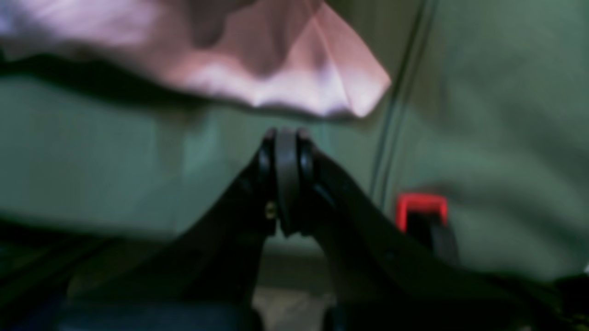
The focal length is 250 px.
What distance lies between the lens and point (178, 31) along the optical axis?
0.138 m

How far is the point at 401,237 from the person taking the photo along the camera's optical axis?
2.50 inches

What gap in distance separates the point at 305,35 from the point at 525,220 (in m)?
0.179

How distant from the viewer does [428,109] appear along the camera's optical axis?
149 mm

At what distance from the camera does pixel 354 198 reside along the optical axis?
0.077 m

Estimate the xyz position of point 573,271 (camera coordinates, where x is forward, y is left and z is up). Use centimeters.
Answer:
(16.8, -19.0, -7.2)

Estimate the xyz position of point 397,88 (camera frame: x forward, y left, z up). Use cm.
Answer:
(14.7, -6.0, 4.6)

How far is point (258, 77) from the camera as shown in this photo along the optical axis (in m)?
0.143

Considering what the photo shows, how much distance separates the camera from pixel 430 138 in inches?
5.97

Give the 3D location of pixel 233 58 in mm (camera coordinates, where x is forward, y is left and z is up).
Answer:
(141, 35, 60)

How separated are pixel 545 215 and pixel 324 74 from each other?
0.550 ft

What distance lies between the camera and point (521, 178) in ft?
0.512

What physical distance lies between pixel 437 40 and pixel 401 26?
23 millimetres

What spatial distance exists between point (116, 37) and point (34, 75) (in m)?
0.050

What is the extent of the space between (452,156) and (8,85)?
25.8cm

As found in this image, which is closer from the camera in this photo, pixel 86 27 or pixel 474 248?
pixel 86 27

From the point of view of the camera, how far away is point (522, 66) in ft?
0.486

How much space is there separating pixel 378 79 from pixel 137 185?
154mm

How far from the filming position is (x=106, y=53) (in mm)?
136
